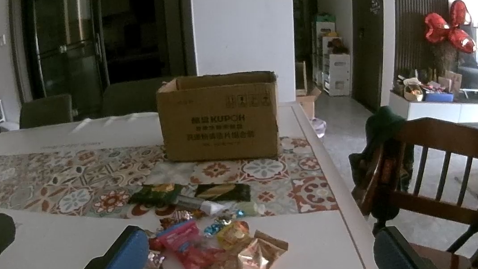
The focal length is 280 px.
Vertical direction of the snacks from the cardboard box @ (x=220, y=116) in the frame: down
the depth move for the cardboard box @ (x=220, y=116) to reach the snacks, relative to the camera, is closer
